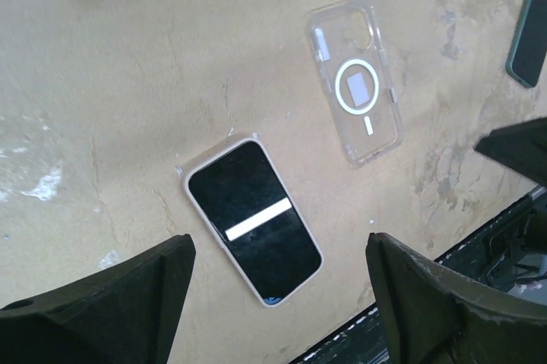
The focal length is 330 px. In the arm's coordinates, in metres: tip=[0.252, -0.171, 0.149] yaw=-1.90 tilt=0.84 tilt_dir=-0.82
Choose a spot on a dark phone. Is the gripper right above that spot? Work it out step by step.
Dark phone: at (238, 193)
Spot straight below the gripper: (213, 199)
Error right in the image: about 0.021 m
Error up in the image: about 0.003 m
Image right, in the arm's axes = (cos(yaw), sin(yaw)) = (cos(-1.90), sin(-1.90)) = (-0.323, -0.946)
Image up, in the arm's axes = (-sin(yaw), cos(yaw)) = (0.946, -0.323)
Move = error right * image right + error up * image up = 0.021 * (-0.323, -0.946) + 0.003 * (0.946, -0.323) = (-0.004, -0.021) m
Target = tip + move = (0.252, -0.171) + (-0.004, -0.021) = (0.248, -0.192) m
Length of the move = sqrt((-0.004)^2 + (-0.021)^2) = 0.021 m
Lined up (within 0.02 m)? 0.021 >= 0.02, so no
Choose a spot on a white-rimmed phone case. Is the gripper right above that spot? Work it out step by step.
White-rimmed phone case: at (205, 161)
Spot straight below the gripper: (213, 199)
Error right in the image: about -0.003 m
Error up in the image: about 0.031 m
Image right, in the arm's axes = (cos(yaw), sin(yaw)) = (cos(-1.90), sin(-1.90)) = (-0.323, -0.946)
Image up, in the arm's axes = (-sin(yaw), cos(yaw)) = (0.946, -0.323)
Move = error right * image right + error up * image up = -0.003 * (-0.323, -0.946) + 0.031 * (0.946, -0.323) = (0.030, -0.007) m
Target = tip + move = (0.252, -0.171) + (0.030, -0.007) = (0.282, -0.178) m
Length of the move = sqrt(0.030^2 + (-0.007)^2) = 0.031 m
Lined up (within 0.02 m)? 0.031 >= 0.02, so no
